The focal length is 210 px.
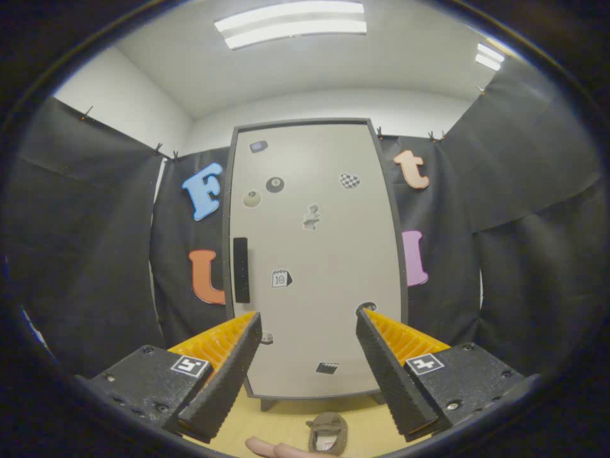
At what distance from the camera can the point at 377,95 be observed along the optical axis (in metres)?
1.56

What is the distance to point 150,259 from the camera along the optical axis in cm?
97.0

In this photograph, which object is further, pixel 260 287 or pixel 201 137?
pixel 201 137

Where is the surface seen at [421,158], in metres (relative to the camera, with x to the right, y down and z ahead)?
(0.735, -0.509, 1.064)

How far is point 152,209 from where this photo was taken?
1.03 metres

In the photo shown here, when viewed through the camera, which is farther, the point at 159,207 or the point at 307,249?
the point at 159,207

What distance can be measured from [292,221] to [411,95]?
2278mm

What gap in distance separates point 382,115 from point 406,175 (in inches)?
37.39

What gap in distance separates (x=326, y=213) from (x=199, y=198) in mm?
875

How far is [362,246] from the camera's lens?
0.50m

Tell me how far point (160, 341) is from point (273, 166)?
4.328 ft

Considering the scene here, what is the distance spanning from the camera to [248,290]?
0.47 metres

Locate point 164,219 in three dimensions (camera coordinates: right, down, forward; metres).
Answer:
(-0.844, -0.067, 1.023)

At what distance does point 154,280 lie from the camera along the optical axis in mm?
950

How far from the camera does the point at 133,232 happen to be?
86.0cm

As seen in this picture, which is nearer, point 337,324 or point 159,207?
point 337,324

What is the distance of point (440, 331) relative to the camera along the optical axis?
33.00 inches
